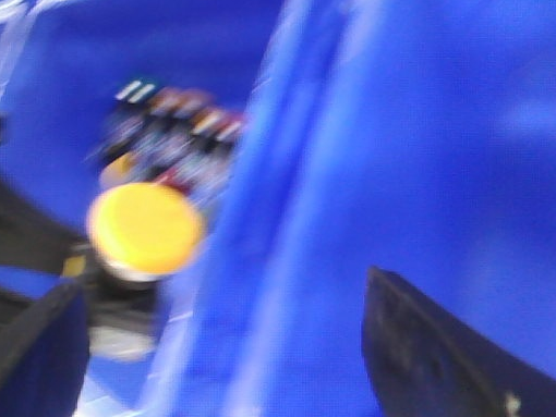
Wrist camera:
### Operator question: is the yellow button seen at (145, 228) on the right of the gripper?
no

